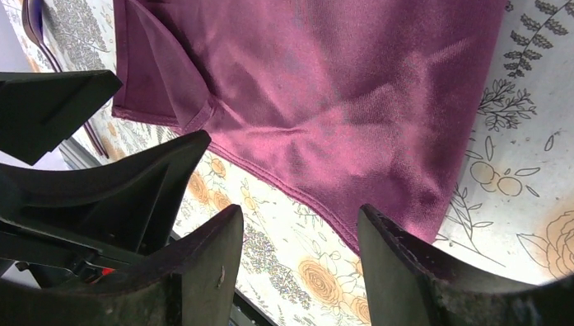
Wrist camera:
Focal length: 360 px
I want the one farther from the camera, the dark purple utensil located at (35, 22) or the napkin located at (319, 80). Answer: dark purple utensil
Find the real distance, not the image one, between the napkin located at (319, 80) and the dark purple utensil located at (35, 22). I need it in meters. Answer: 0.407
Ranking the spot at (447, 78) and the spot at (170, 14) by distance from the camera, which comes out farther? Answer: spot at (170, 14)
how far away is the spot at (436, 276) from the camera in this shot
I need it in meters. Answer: 0.071
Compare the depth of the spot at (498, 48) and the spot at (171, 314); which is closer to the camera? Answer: spot at (171, 314)
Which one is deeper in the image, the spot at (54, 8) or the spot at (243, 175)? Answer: spot at (54, 8)
